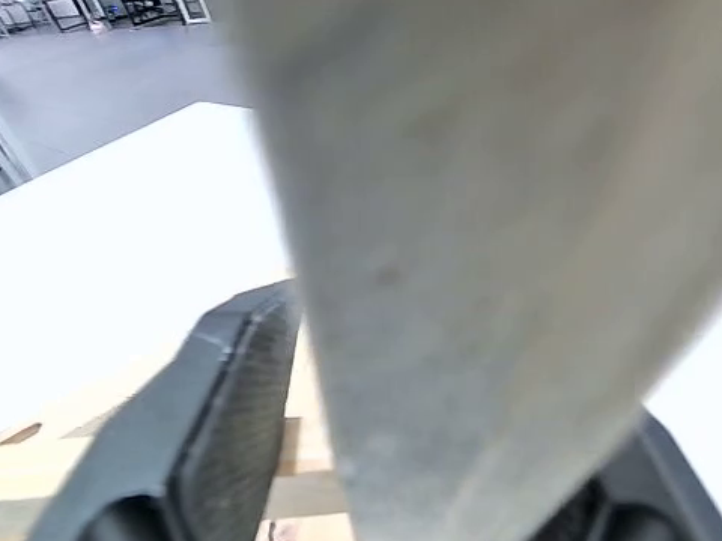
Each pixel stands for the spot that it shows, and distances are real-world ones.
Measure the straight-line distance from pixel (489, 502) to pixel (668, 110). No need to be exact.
approx 5 centimetres
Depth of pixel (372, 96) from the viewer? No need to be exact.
4 centimetres.
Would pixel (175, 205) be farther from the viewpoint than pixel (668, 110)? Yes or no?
Yes
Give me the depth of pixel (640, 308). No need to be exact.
It's 5 centimetres away.
